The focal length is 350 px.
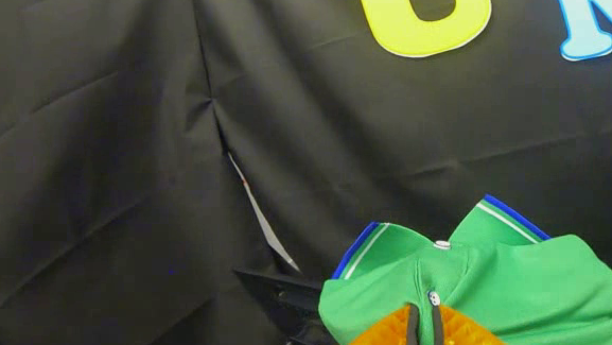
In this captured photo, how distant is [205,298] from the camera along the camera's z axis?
908 mm

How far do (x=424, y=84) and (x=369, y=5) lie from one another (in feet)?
0.823

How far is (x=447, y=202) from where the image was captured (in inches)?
29.76

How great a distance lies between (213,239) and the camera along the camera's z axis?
93.5cm

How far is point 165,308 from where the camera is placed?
850 millimetres

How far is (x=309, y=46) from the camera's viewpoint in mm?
804

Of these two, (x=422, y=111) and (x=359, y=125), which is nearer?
(x=422, y=111)

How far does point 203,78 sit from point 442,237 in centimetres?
82.3

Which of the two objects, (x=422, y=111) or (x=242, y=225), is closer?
(x=422, y=111)

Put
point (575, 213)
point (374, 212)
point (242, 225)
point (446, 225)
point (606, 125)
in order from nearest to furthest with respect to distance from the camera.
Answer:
point (606, 125) < point (575, 213) < point (446, 225) < point (374, 212) < point (242, 225)

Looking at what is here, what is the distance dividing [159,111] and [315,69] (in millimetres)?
452

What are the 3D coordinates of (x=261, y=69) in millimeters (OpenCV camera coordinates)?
(-131, -297, 871)

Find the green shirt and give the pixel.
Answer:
(593, 317)

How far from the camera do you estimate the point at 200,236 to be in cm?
92.3

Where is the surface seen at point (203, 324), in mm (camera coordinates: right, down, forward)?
(-337, 482, 891)

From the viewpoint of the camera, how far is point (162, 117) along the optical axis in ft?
2.954

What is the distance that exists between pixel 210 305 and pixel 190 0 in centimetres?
100.8

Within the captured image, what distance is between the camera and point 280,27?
82.1 centimetres
